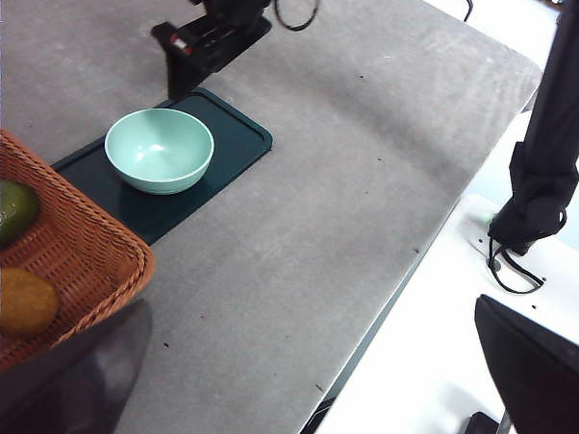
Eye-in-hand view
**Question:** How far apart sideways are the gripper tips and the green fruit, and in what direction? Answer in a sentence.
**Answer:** The lateral move that lines the hand up with the green fruit is 11.7 in to the left.

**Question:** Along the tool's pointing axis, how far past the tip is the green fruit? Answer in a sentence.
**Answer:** Along the tool axis, the green fruit sits beyond the tool tip by 12.1 in.

